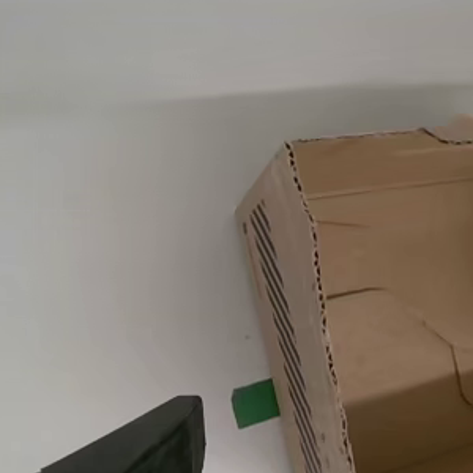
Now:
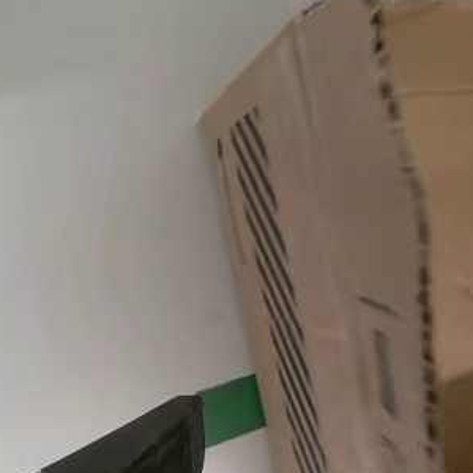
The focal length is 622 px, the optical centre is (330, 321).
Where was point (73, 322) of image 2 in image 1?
[153, 341]
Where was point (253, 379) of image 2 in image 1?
[271, 381]
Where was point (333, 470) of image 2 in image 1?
[314, 416]
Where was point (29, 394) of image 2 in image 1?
[125, 387]
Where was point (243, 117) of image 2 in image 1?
[256, 206]
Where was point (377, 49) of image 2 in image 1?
[293, 166]
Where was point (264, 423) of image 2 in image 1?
[278, 413]
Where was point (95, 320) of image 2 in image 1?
[167, 340]
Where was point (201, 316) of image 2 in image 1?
[235, 338]
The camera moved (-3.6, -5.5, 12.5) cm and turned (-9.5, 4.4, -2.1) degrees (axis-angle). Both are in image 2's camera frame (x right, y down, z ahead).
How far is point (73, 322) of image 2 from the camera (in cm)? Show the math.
Match in image 1: (153, 341)
Lens distortion: small
Corrected for the turn = (153, 341) rotated by (9.5, -4.4, 2.1) degrees = (99, 229)
Parallax in y = 229 − 322 = -93 px
Pixels from centre = 229 − 321 = -92 px
Depth = (focal length × move down − pixels from centre × move ahead) ÷ parallax = (622 × (-5.5) − (-92) × 12.5) ÷ (-93) = (-3421 − (-1150)) ÷ (-93) = -2271 ÷ (-93) = 24.4 cm
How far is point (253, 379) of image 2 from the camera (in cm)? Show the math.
Match in image 1: (271, 381)
Lens distortion: small
Corrected for the turn = (271, 381) rotated by (9.5, -4.4, 2.1) degrees = (222, 275)
Parallax in y = 275 − 379 = -104 px
Pixels from centre = 275 − 321 = -46 px
Depth = (focal length × move down − pixels from centre × move ahead) ÷ parallax = (622 × (-5.5) − (-46) × 12.5) ÷ (-104) = (-3421 − (-575)) ÷ (-104) = -2846 ÷ (-104) = 27.4 cm
